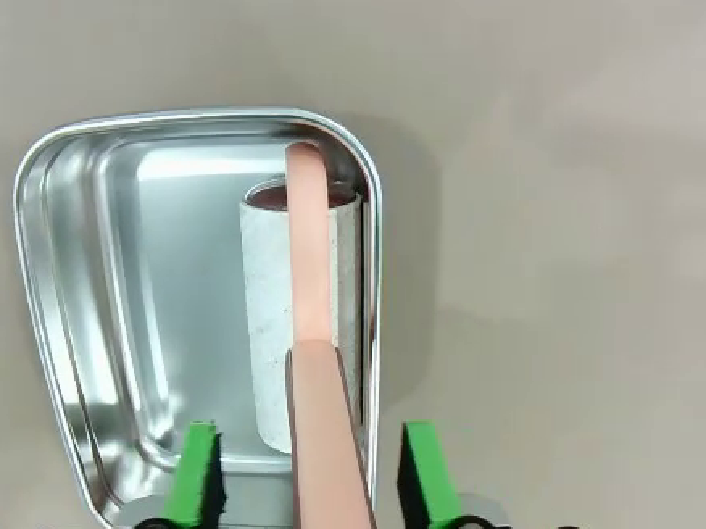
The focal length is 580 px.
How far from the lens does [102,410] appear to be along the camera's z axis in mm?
242

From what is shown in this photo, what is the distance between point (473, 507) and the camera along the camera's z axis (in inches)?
4.42

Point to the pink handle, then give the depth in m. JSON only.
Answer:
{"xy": [323, 402], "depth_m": 0.141}

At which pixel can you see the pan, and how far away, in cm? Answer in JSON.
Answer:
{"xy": [31, 273], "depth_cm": 19.1}

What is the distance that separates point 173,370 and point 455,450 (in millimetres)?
144

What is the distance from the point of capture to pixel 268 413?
8.73 inches

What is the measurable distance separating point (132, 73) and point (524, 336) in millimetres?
205

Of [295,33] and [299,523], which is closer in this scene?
[299,523]

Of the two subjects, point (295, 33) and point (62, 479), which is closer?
point (295, 33)

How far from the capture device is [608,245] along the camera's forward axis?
0.799 ft

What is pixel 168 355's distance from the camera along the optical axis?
263 millimetres

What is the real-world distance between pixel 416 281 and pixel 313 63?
0.100m

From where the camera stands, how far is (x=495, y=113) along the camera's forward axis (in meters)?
0.227

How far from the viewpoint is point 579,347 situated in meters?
0.259

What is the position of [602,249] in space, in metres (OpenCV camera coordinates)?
(0.110, -0.008, 0.244)

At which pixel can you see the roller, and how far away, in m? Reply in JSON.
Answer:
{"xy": [268, 321], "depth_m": 0.205}

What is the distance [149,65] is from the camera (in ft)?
0.724

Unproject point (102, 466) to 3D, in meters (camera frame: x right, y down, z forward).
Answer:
(-0.112, 0.089, 0.234)

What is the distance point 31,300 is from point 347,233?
4.60 inches

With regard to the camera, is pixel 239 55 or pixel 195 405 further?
pixel 195 405
